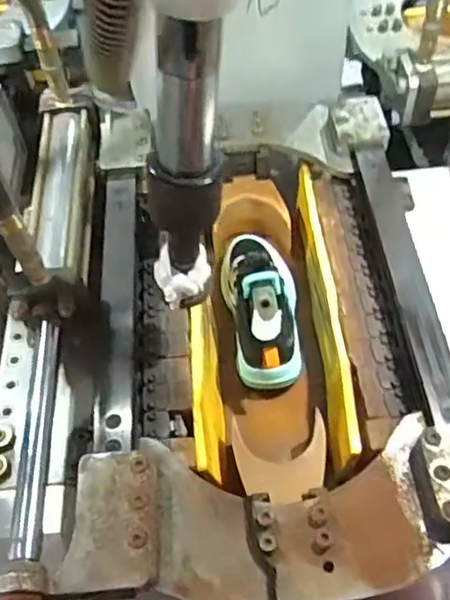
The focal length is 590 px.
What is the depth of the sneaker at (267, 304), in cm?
67.0
